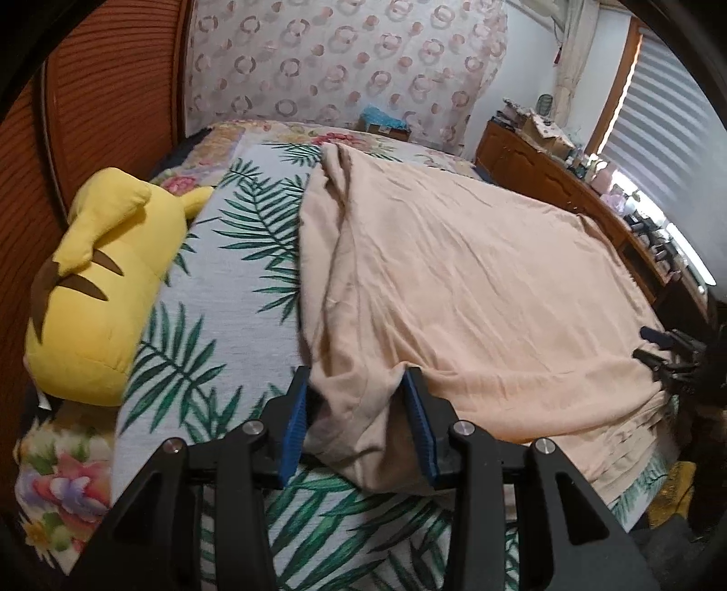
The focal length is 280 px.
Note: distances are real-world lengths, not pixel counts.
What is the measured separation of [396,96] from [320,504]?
86.78 inches

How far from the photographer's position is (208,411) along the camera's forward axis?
0.106m

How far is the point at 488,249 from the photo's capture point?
0.728ft

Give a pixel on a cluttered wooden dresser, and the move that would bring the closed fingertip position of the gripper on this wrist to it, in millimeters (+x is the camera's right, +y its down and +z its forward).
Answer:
[545, 168], offset (1174, -886, 1215)

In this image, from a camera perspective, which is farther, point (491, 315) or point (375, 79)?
point (375, 79)

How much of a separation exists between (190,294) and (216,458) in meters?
0.109

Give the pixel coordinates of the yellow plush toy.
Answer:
(100, 282)

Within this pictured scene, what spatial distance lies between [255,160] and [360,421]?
281mm

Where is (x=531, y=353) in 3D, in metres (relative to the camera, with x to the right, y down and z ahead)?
(0.113, 0.034, 0.158)

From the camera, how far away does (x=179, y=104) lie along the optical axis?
2.445ft

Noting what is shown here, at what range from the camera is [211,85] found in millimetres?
1294

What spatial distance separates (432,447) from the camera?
72 millimetres

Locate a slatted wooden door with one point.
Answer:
(109,91)

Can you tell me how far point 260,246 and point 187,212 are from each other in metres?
0.391

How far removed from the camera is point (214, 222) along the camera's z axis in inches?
7.27

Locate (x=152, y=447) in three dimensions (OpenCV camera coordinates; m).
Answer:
(-0.092, 0.064, 0.085)

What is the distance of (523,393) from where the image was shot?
0.125 metres

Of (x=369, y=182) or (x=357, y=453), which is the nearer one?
(x=357, y=453)

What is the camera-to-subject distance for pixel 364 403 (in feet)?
0.342

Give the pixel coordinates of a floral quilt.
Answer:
[59,491]

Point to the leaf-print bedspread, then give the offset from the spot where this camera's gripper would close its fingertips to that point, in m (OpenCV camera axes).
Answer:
(218,327), offset (-0.075, -0.021, 0.003)

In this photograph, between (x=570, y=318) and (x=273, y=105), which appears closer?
(x=570, y=318)

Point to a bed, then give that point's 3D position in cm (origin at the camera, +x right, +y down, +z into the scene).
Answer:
(218, 291), at (-8.3, -0.6, 14.9)
